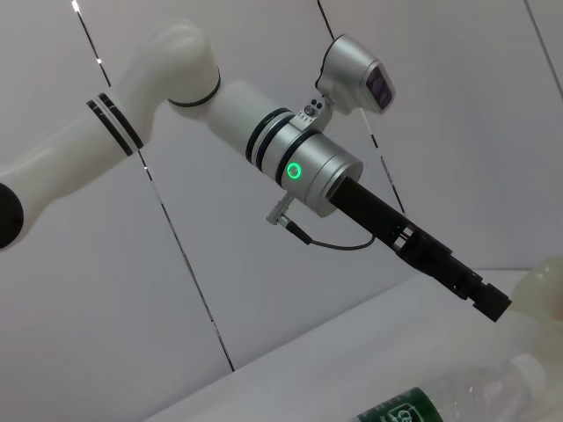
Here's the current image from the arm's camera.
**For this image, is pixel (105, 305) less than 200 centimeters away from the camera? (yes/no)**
Yes.

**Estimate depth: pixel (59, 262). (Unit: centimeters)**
Approx. 85.9 centimeters.

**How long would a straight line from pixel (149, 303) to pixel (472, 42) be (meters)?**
Approx. 0.632 meters.

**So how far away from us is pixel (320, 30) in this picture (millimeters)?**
Approx. 939 millimeters.

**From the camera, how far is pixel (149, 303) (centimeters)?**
Approx. 89.2 centimeters.

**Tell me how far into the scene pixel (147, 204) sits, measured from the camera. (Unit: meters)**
Approx. 0.889 meters.

